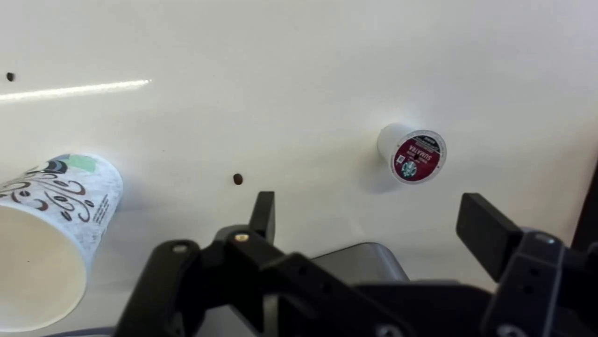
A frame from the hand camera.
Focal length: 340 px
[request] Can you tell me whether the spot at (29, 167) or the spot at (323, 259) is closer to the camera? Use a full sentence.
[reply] Out of the spot at (29, 167) and the spot at (323, 259), closest to the camera is the spot at (29, 167).
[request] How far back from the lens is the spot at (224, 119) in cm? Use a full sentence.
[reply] The spot at (224, 119) appears at a camera distance of 28.8 centimetres.
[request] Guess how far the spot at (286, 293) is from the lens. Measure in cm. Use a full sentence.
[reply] The distance from the camera to the spot at (286, 293) is 8.6 centimetres.
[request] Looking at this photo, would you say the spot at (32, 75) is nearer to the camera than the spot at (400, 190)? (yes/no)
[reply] yes
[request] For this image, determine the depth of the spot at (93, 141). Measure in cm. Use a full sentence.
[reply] From the lens, the spot at (93, 141) is about 27.8 centimetres away.
